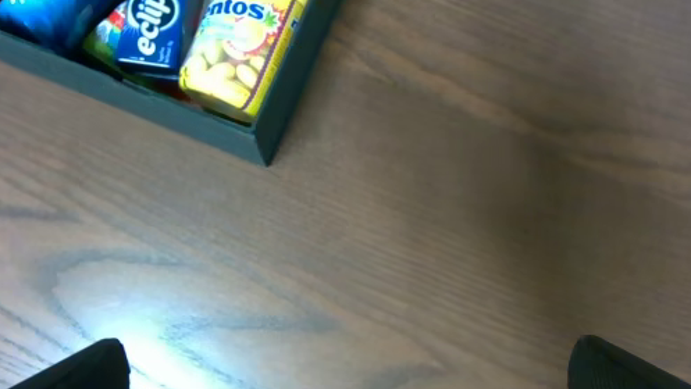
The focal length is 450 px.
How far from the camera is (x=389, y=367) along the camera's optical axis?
0.306m

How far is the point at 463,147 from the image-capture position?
33.8 centimetres

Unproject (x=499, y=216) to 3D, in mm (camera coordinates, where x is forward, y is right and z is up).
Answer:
(331, 113, -16)

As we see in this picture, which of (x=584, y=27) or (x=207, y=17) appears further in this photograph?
(x=584, y=27)

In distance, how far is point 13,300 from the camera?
0.293 m

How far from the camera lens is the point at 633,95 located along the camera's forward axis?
356mm

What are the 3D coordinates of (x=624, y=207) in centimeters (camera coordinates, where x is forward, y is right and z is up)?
(34.0, 21.1, -1.0)

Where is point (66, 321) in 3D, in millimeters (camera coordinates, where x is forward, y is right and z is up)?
(294, -186, -85)

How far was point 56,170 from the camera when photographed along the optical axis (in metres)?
0.310

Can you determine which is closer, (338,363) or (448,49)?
(338,363)

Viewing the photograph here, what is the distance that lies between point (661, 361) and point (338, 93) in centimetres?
30.5

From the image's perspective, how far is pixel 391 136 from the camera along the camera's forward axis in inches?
13.16

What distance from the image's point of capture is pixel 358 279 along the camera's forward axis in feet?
1.031

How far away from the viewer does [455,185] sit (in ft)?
1.089

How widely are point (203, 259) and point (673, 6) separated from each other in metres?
0.422

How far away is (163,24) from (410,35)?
17.8 cm

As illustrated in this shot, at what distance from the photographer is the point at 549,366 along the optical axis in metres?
0.315

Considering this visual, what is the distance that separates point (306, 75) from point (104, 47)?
0.454ft

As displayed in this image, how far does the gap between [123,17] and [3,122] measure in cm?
11.3

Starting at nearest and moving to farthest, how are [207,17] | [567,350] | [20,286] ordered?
[207,17] < [20,286] < [567,350]

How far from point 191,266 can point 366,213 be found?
0.127 metres

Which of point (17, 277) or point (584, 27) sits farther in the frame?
point (584, 27)

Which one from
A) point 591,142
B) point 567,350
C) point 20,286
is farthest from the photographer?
point 591,142
